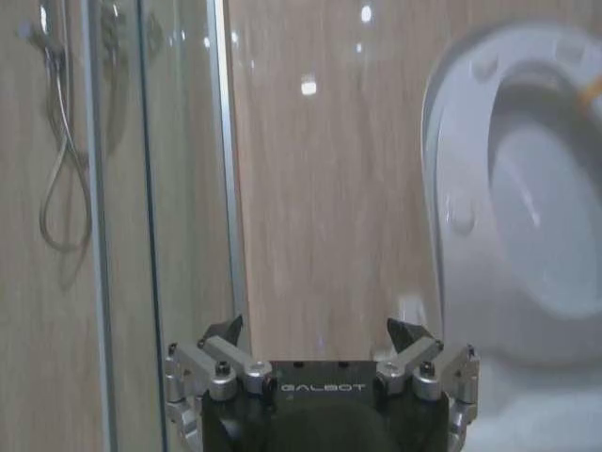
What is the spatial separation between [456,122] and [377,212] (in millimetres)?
337

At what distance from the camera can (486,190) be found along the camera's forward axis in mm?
452

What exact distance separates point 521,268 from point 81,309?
1022 mm

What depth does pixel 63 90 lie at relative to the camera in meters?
0.848

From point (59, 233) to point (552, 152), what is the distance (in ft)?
3.800

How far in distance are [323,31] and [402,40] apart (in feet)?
0.722

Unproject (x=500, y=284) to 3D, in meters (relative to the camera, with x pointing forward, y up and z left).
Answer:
(0.427, -0.061, -0.283)

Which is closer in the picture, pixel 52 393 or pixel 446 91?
pixel 446 91

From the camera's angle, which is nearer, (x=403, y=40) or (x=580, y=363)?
(x=580, y=363)

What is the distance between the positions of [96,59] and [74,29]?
0.634 metres

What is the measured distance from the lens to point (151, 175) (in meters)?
0.445

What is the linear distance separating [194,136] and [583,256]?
75.4cm

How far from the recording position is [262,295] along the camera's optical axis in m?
0.805

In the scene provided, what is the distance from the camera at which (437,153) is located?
0.484m

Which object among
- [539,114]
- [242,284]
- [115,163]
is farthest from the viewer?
[242,284]

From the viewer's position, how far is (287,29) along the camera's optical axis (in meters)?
0.862

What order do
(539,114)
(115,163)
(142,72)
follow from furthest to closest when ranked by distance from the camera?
(539,114) → (142,72) → (115,163)

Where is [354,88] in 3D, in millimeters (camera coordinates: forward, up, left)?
(840, 289, -145)

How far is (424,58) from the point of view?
831 mm

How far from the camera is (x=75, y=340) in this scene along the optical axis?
32.19 inches

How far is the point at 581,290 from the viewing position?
1.577 feet

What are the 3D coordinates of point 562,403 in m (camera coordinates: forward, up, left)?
(0.423, -0.186, -0.369)
